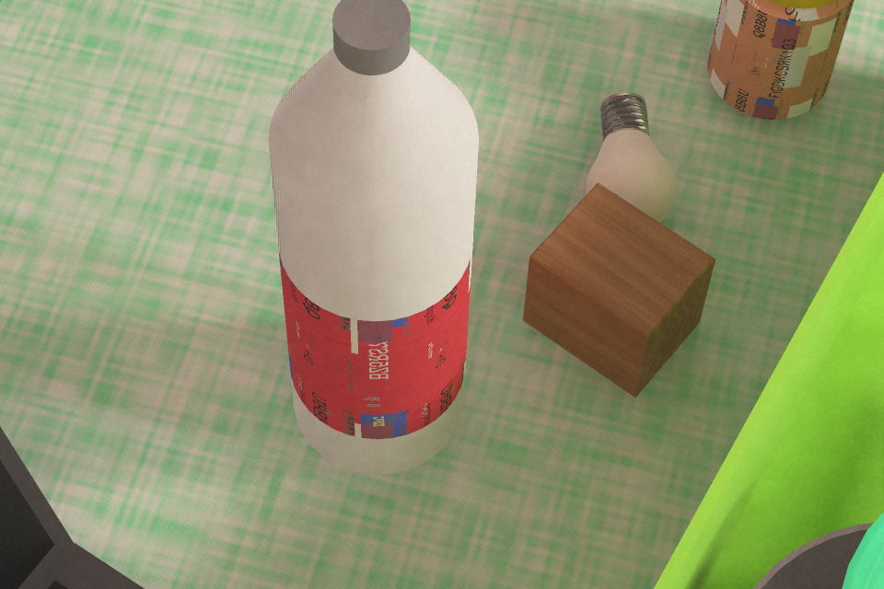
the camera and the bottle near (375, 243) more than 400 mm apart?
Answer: Yes
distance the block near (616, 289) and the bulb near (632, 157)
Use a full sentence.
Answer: In the real scene, the block near (616, 289) and the bulb near (632, 157) are separated by 95 mm, point to point.
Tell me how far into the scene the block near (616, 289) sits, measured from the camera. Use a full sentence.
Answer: Seen from the camera, the block near (616, 289) lies at a depth of 997 mm.
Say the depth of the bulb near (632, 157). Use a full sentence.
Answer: The bulb near (632, 157) sits 1060 mm from the camera.
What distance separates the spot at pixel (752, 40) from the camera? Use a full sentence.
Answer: The spot at pixel (752, 40) has a depth from the camera of 1076 mm.
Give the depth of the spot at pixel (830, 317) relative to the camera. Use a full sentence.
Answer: The camera is separated from the spot at pixel (830, 317) by 939 mm.
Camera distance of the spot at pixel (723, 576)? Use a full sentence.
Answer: The spot at pixel (723, 576) has a depth from the camera of 986 mm.
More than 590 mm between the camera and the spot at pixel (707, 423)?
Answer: Yes
